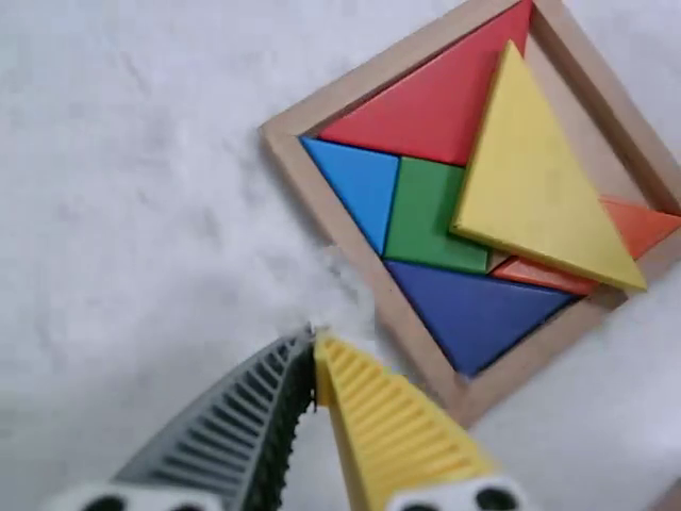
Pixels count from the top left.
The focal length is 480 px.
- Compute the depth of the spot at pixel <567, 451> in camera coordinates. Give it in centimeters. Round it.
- approximately 17 centimeters
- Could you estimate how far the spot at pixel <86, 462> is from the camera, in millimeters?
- approximately 153 millimeters
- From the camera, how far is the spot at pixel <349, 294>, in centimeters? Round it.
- approximately 17 centimeters
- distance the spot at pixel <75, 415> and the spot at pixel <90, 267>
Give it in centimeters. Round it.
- approximately 5 centimeters
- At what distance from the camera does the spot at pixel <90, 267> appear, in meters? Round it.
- approximately 0.16 meters
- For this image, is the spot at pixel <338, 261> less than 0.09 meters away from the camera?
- nope
